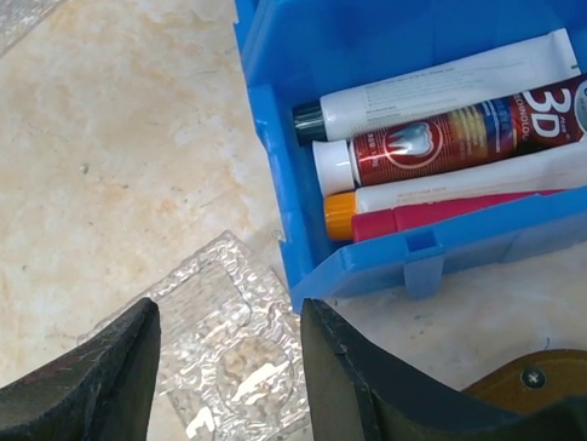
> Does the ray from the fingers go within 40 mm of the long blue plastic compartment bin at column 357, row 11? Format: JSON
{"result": false}
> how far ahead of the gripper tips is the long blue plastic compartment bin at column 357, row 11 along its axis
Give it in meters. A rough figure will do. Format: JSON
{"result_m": 0.19}
